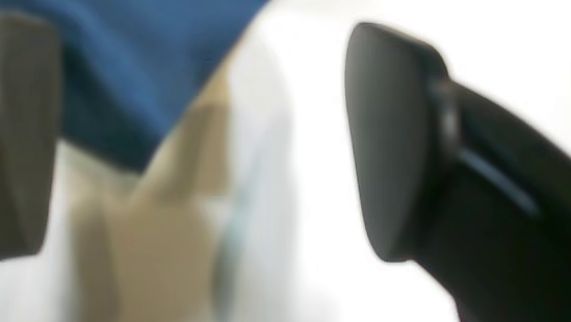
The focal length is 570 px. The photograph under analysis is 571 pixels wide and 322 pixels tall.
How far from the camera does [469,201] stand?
7.7cm

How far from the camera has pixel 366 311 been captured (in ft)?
0.444

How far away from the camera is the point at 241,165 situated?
0.130 meters

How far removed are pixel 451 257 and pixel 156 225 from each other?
0.064 m

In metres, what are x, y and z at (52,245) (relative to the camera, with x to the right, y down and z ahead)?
(-0.049, 0.018, 0.117)

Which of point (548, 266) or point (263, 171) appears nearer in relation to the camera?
point (548, 266)

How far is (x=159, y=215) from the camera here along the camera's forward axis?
4.87 inches

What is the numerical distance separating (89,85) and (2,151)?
48mm

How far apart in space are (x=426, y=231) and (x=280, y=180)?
5.0cm

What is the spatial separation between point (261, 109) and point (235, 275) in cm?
3.7

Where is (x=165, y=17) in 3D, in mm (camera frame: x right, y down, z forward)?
(-27, -33, 125)

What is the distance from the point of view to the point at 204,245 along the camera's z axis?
12.6 centimetres

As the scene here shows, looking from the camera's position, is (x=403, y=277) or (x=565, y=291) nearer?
(x=565, y=291)

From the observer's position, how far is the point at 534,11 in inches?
6.06

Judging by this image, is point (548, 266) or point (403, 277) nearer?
point (548, 266)

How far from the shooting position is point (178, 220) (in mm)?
125

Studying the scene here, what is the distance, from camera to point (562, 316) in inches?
2.67

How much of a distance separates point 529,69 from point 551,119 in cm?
1.3

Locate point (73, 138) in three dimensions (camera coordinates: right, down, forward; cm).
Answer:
(-4.6, -0.5, 11.9)

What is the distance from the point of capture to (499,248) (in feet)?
0.245

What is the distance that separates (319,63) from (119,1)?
49mm
